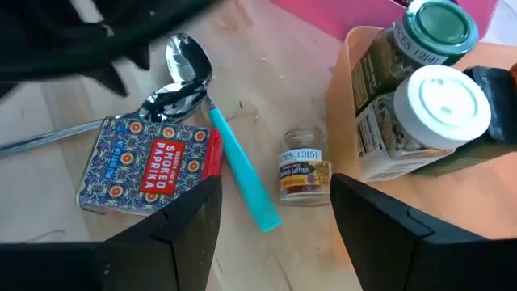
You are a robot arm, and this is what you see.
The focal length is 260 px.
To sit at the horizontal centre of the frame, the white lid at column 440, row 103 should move left.
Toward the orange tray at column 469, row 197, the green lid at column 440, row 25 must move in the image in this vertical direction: down.
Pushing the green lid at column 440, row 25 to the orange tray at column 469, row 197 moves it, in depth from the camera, farther
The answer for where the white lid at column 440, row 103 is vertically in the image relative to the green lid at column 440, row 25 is down.
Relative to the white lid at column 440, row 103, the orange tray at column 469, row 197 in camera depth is farther.
